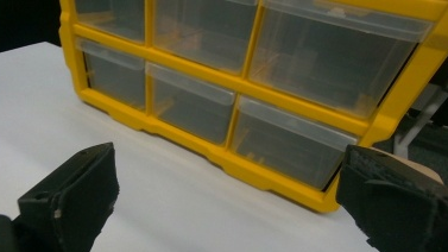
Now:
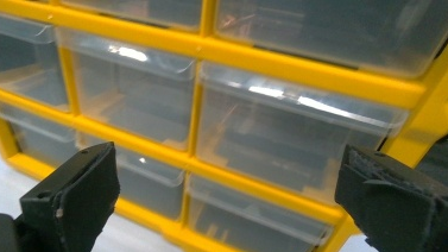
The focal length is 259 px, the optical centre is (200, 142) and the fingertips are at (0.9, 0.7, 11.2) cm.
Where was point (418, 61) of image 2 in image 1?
out of view
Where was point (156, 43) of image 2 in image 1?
out of view
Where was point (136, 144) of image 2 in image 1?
[197, 70]
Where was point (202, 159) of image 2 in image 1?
[253, 81]
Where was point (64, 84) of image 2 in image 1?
[144, 18]
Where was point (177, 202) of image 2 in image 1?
[225, 126]
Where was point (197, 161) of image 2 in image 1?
[249, 82]
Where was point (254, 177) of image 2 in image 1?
[297, 95]
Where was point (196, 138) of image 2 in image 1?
[251, 61]
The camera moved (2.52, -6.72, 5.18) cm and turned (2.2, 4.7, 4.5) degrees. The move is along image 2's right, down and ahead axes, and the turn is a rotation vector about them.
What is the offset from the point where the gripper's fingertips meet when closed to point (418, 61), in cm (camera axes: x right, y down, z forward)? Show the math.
Match in image 1: out of view, so can't triangulate
Depth ≈ 12.5 cm
Right of the camera ≈ 10.7 cm
Down from the camera ≈ -3.9 cm
From the fingertips = (right, down, depth) - fingertips = (10.7, -3.9, 12.5) - (0.9, 0.7, 11.2) = (9.8, -4.6, 1.3) cm
If I closed now, would that point be between the fingertips? no
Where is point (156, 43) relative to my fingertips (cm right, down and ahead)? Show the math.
Match in image 1: out of view, so can't triangulate
Depth ≈ 16.9 cm
Right of the camera = (x - centre x) · depth / focal length = (156 - 200) · 16.9 / 259 = -2.9 cm
Down from the camera = (y - centre y) · depth / focal length = (43 - 142) · 16.9 / 259 = -6.5 cm
From the fingertips = (right, down, depth) - fingertips = (-2.9, -6.5, 16.9) - (0.9, 0.7, 11.2) = (-3.8, -7.2, 5.7) cm
If I closed now, would that point be between the fingertips? no
